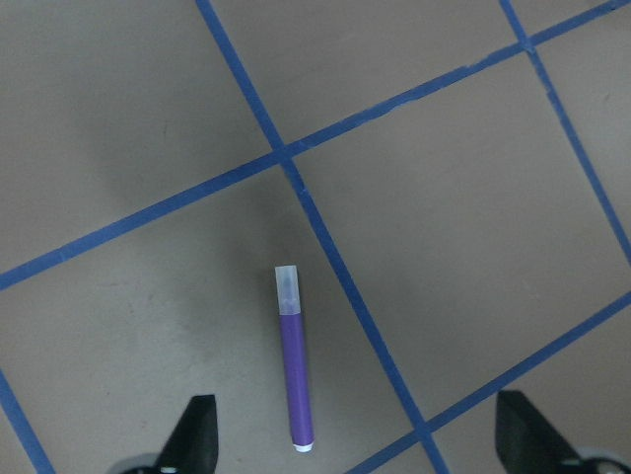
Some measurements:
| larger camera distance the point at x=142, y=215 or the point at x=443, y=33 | point at x=443, y=33 |
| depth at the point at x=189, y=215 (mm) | 333 |
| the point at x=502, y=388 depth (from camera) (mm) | 370 |
